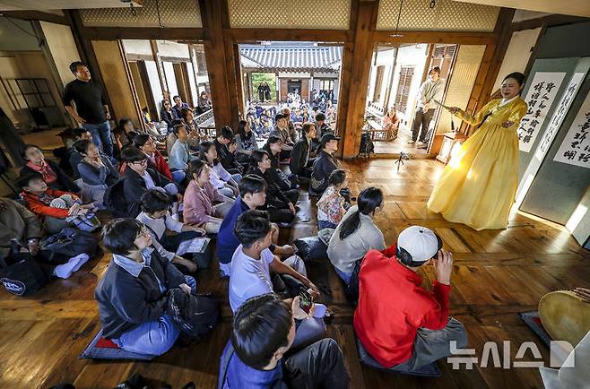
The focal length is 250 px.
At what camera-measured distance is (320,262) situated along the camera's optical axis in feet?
10.4

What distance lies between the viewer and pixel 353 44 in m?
5.50

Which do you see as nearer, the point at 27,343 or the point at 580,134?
the point at 27,343

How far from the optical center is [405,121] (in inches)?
404

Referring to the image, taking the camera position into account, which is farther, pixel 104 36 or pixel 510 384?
pixel 104 36

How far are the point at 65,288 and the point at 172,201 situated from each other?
1.62 meters

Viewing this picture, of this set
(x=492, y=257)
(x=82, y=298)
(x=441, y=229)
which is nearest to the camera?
(x=82, y=298)

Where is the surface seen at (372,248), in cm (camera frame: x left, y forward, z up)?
(-75, 244, -53)

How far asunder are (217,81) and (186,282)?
493cm

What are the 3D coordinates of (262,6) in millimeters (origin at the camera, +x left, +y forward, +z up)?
(681, 5227, 3907)

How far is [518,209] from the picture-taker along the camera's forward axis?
4441 millimetres

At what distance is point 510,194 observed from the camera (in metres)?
3.75

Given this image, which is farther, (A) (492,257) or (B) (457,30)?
(B) (457,30)

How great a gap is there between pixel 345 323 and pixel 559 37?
555cm

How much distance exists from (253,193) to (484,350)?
2537 millimetres

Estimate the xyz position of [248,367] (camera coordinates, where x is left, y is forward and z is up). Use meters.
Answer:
(0.21, 1.16, -0.80)

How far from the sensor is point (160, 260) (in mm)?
2258

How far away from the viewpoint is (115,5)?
149 inches

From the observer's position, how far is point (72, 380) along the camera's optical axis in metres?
1.98

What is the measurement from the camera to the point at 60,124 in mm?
8430

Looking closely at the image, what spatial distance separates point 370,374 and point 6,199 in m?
4.31

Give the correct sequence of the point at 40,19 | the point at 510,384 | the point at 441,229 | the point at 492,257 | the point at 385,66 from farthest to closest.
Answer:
the point at 385,66
the point at 40,19
the point at 441,229
the point at 492,257
the point at 510,384

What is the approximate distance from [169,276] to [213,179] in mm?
2207
